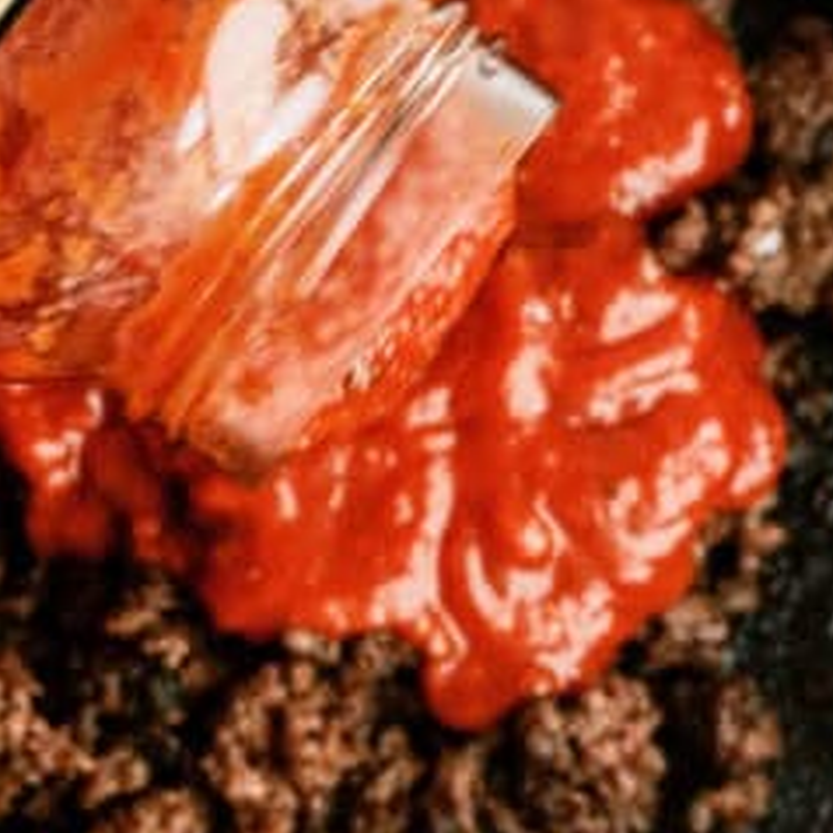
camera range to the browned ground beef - 72.6 centimetres
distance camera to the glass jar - 62.6 centimetres
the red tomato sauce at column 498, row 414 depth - 70.6 centimetres
